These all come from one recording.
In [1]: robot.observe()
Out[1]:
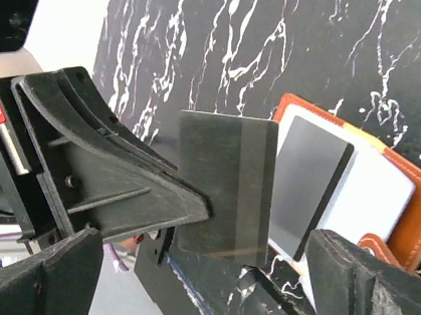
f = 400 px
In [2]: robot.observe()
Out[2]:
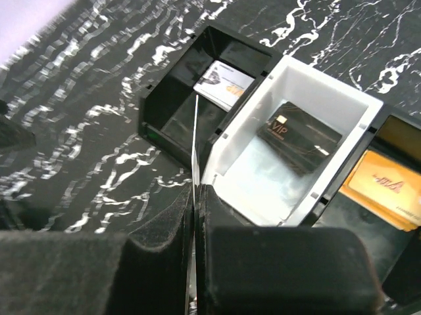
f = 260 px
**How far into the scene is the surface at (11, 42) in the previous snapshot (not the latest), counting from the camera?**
Depth: 23.3 cm.

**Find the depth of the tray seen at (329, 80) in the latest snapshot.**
Around 28.3 cm.

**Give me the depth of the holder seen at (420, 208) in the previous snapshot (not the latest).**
The camera is 17.9 cm from the holder seen at (420, 208) in the previous snapshot (not the latest).

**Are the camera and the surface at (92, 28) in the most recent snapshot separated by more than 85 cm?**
No.

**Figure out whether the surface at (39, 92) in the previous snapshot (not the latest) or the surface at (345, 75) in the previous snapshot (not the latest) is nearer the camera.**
Closer: the surface at (39, 92) in the previous snapshot (not the latest)

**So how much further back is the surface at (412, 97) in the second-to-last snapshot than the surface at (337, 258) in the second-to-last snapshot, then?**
My estimate is 10.1 cm.

